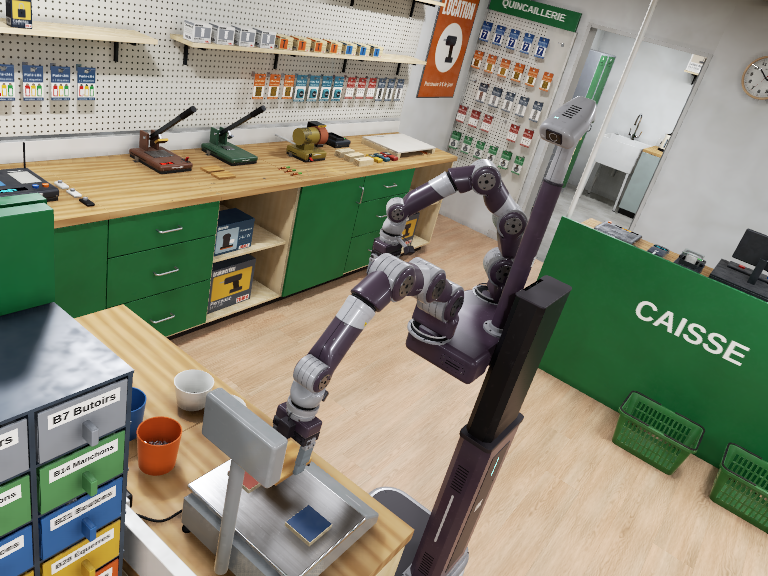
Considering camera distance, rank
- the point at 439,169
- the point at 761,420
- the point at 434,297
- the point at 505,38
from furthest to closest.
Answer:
the point at 505,38 → the point at 439,169 → the point at 761,420 → the point at 434,297

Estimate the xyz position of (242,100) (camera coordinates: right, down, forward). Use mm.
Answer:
(-861, -1141, 3688)

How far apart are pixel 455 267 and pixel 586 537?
8.974ft

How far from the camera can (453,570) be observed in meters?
2.139

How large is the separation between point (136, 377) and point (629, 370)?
2.927 meters

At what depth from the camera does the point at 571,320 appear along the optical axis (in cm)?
378.6

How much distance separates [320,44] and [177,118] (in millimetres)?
1185

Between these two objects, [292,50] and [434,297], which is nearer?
[434,297]

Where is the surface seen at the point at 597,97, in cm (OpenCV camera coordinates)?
(267.9, -239.1, 760.8)

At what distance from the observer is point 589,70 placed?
7140 millimetres

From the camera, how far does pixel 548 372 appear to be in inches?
156.24

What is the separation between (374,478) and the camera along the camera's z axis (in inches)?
109.80

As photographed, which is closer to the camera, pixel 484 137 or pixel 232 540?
pixel 232 540

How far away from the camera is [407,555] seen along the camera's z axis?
2.158m

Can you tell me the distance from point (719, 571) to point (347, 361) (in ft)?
6.911

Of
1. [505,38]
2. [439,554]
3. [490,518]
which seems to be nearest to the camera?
[439,554]

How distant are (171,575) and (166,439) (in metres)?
0.419

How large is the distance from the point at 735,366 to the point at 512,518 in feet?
5.105

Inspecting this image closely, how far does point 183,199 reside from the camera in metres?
2.859

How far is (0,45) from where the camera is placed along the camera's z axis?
2532 mm

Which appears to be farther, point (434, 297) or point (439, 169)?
point (439, 169)

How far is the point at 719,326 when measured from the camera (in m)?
3.294

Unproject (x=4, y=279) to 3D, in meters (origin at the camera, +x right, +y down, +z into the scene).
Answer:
(-0.599, -0.013, 0.957)
